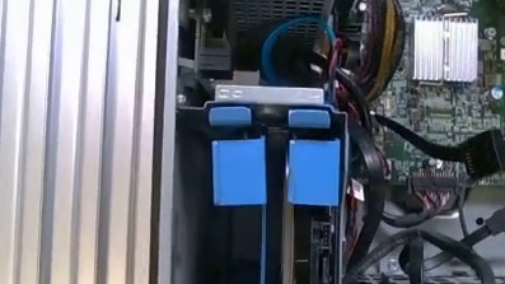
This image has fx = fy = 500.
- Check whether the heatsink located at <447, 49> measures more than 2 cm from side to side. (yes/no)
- yes
